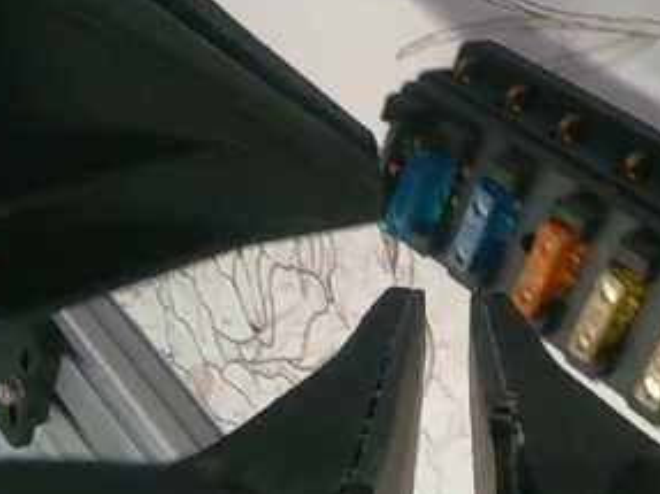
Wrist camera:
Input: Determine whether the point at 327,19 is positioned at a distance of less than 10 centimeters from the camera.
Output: No.
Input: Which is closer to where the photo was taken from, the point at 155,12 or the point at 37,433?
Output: I'd say the point at 155,12.
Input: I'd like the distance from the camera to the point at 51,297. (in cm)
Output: That's 16.6 centimeters.
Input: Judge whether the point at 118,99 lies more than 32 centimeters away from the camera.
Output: No.
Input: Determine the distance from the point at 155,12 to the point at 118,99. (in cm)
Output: About 1.6 centimeters.
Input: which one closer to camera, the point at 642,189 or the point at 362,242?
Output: Going with the point at 642,189.
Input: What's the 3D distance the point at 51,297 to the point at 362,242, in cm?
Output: That's roughly 11.1 centimeters.
